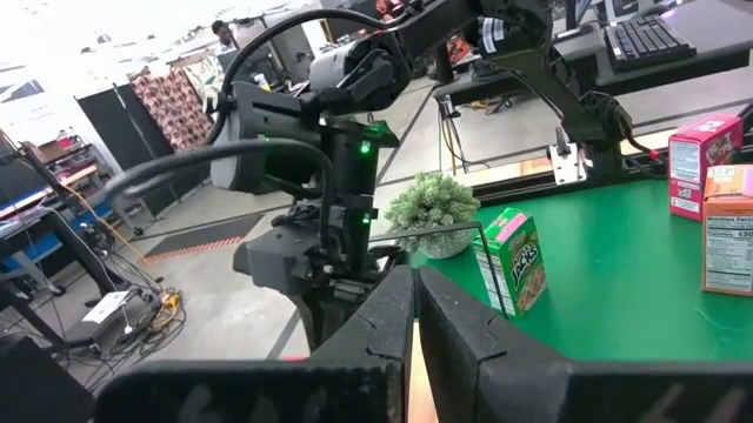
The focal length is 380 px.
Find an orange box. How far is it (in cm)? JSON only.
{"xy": [727, 194], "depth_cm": 36.0}
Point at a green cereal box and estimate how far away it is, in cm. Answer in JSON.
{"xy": [511, 233], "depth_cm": 44.1}
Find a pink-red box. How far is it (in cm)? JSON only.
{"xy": [704, 142], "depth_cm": 45.8}
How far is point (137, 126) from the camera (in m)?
4.856
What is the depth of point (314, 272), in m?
0.271
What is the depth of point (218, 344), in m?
2.186
